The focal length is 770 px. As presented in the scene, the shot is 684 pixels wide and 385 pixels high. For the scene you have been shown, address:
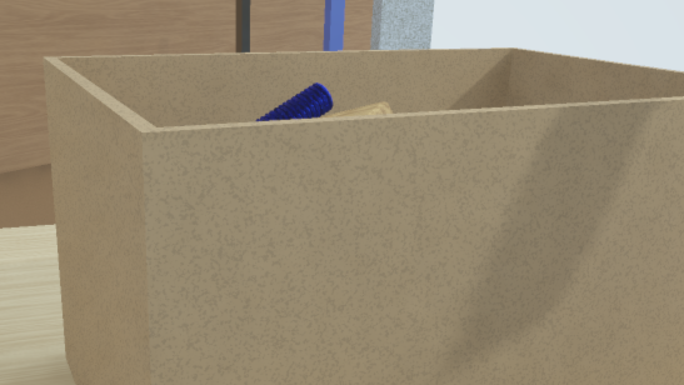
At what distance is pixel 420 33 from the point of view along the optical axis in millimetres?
2886

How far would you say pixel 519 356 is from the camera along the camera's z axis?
30.8 centimetres

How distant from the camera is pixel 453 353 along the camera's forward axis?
0.29 meters

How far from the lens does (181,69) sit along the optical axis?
1.346 ft

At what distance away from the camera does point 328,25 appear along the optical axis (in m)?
2.17

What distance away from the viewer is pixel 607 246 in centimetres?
31.5

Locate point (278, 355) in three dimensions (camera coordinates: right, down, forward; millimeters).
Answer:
(-21, 55, 253)

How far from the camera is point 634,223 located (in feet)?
1.04

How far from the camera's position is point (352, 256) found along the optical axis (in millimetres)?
257

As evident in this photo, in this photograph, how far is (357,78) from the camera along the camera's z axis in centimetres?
46.3
